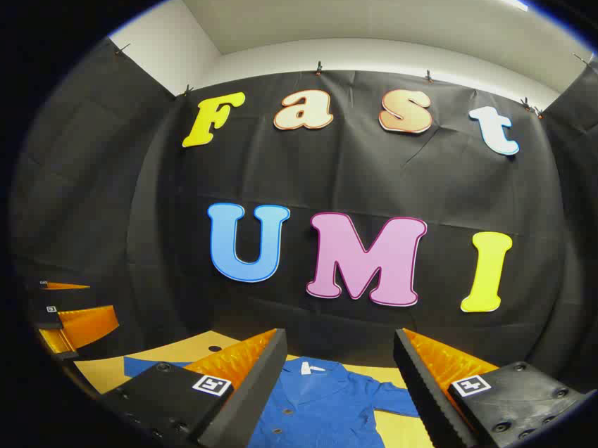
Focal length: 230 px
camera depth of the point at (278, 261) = 0.771 m
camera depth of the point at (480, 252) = 0.526 m
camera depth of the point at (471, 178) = 0.574 m
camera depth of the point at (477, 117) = 0.597 m
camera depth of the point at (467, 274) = 0.538 m
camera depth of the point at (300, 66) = 0.937 m
